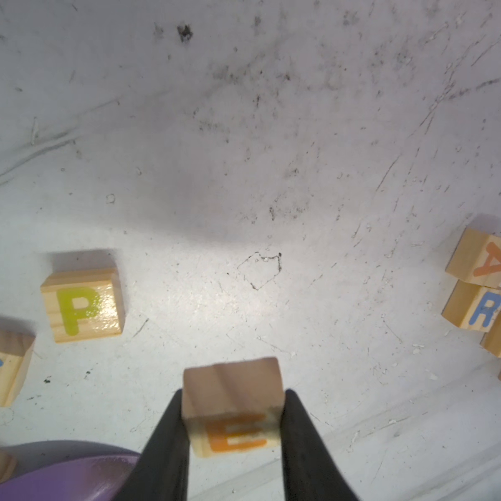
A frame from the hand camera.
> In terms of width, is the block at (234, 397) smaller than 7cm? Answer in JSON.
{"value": true}
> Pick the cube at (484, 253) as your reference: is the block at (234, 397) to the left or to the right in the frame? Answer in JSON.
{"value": "left"}
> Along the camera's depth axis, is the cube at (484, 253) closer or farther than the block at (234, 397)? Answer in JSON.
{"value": "farther"}
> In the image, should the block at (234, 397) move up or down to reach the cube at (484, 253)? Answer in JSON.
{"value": "up"}
